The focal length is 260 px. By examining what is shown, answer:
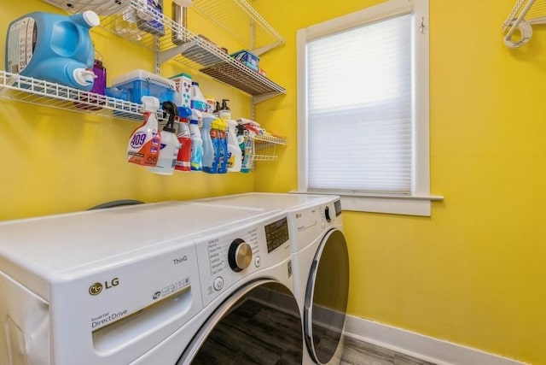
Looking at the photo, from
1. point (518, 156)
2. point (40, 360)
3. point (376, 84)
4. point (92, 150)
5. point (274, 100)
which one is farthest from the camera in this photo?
point (274, 100)

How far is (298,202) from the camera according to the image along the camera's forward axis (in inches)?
47.6

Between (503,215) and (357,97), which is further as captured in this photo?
(357,97)

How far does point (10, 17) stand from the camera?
33.4 inches

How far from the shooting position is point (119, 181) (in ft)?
3.76

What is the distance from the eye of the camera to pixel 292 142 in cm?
187

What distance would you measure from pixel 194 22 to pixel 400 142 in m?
1.40

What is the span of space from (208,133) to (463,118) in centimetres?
133

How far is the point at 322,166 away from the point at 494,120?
932mm

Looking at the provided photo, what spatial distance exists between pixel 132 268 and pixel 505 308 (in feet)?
5.59

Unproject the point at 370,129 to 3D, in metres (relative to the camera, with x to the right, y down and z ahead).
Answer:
(0.61, -0.33, 1.59)

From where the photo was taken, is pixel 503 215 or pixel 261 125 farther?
pixel 261 125

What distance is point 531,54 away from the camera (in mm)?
1218

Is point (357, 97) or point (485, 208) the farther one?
point (357, 97)

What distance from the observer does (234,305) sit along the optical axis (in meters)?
0.57

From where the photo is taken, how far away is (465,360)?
4.40 ft

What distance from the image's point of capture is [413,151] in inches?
57.9

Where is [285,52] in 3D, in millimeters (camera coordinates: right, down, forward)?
(91, -957, 1887)

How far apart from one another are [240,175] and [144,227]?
4.13 feet

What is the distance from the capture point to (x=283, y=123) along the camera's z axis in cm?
191

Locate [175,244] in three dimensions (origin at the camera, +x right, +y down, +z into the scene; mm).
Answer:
(-193, 122, 506)

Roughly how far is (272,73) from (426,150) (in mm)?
1201

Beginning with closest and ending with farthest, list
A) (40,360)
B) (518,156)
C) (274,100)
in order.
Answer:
(40,360), (518,156), (274,100)
